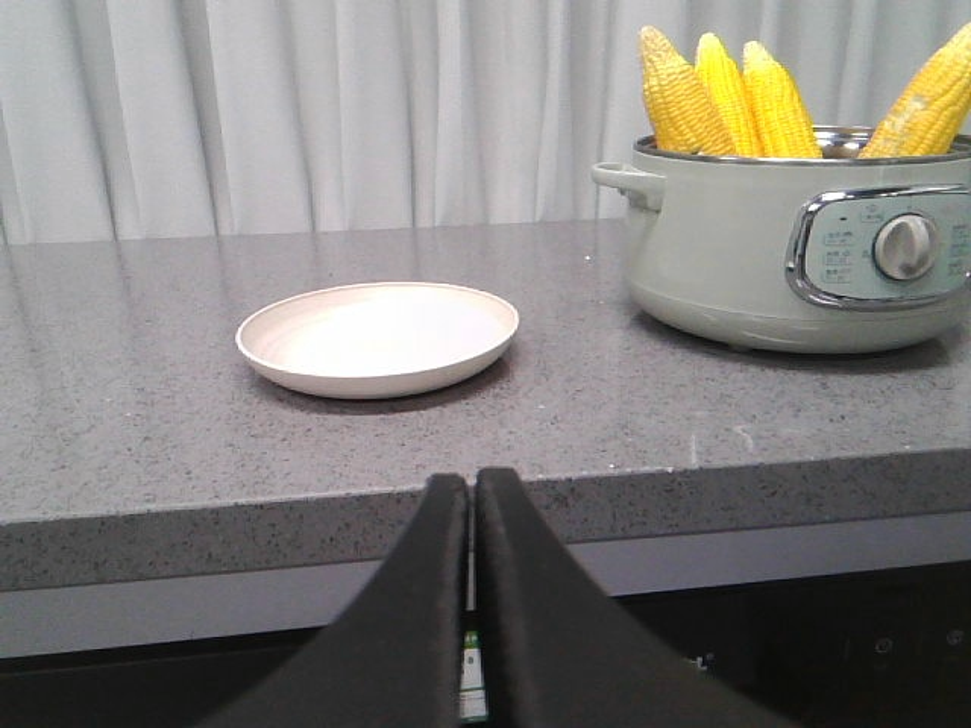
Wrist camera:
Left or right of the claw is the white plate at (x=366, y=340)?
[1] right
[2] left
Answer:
2
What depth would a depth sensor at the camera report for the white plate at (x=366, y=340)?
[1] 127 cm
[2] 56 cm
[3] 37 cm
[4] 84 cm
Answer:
2
